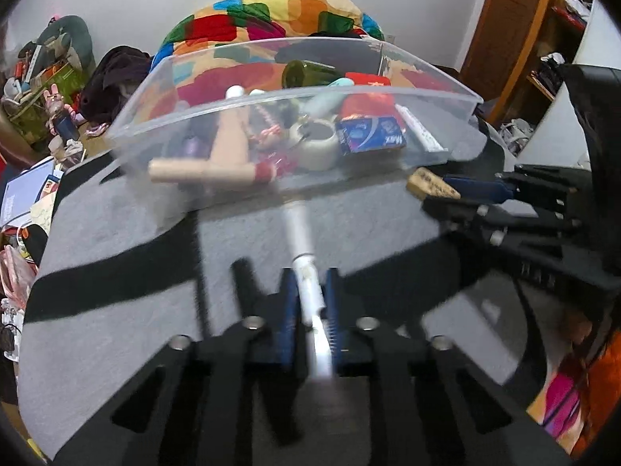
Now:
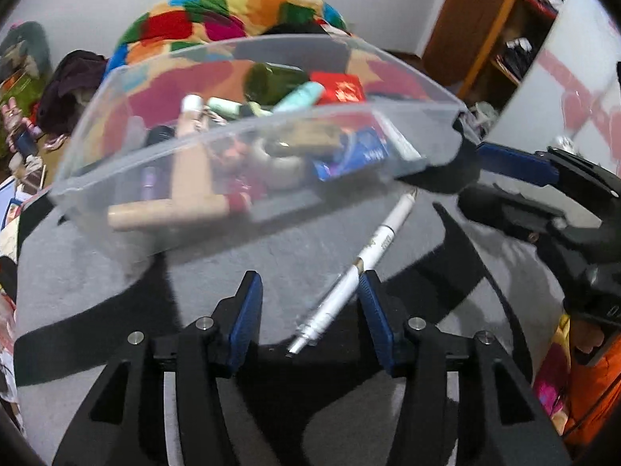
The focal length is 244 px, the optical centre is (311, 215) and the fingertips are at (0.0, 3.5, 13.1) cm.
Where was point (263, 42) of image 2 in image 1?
[300, 43]
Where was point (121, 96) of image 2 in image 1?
[168, 85]
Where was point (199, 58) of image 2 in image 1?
[242, 59]
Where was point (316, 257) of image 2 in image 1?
[334, 226]
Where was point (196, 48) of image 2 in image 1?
[239, 45]
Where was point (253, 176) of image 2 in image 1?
[285, 153]
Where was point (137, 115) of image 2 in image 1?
[183, 100]
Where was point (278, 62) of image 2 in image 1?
[314, 61]
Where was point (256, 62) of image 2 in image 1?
[294, 59]
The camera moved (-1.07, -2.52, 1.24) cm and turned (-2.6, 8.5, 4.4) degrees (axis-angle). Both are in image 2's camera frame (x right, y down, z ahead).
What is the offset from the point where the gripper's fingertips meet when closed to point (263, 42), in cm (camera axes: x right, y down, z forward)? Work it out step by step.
In image 1: (300, 43)
Lens distortion: too large to triangulate
Depth ≈ 18.6 cm
Right of the camera ≈ -4.6 cm
Down from the camera ≈ -16.4 cm
Offset = (right, down, depth) − fingertips = (-4.6, -16.4, 18.6) − (0.0, 3.5, 13.1) = (-4.6, -19.9, 5.5) cm
Would closing now pinch that exact spot? no
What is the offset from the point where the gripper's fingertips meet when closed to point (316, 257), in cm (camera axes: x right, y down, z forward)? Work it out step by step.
In image 1: (334, 226)
Lens distortion: small
Without the rotation = (334, 226) rotated by (2.6, -8.5, -4.4) degrees = (298, 214)
Shift in y = 214 − 257 = -43 px
Pixels from centre = 214 − 215 = -1 px
Depth = (focal length × move down − pixels from centre × move ahead) ÷ shift = (244 × (-2.52) − (-1) × 1.24) ÷ (-43) = (-614.88 − (-1.24)) ÷ (-43) = -613.64 ÷ (-43) = 14.3 cm
Right of the camera = (x − centre x) × depth ÷ focal length = (316 − 311) × 14.3 ÷ 244 = 0.3 cm
Down from the camera = (y − centre y) × depth ÷ focal length = (257 − 215) × 14.3 ÷ 244 = 2.5 cm
Offset = (right, down, depth) − fingertips = (0.3, 2.5, 14.3) − (0.0, 3.5, 13.1) = (0.3, -1.0, 1.2) cm
Would closing now pinch that exact spot? maybe
